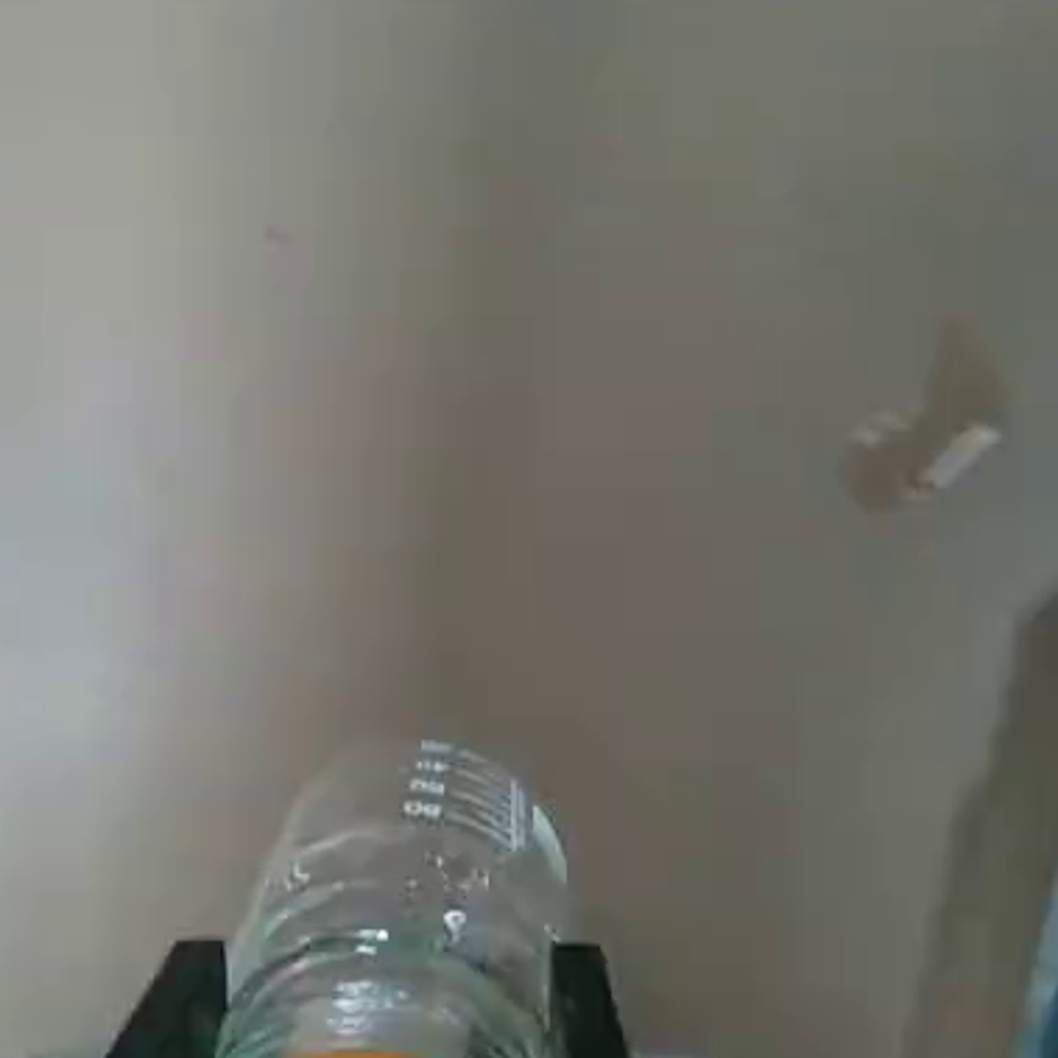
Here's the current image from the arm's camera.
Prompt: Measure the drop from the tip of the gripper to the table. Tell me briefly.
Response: The fingertips are 6.8 inches off the table.

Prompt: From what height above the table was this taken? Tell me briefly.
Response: The lens's height over the table is 12.4 inches.

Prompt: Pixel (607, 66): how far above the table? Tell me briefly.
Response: Relative to the table, the height of pixel (607, 66) is 0.0 inches.

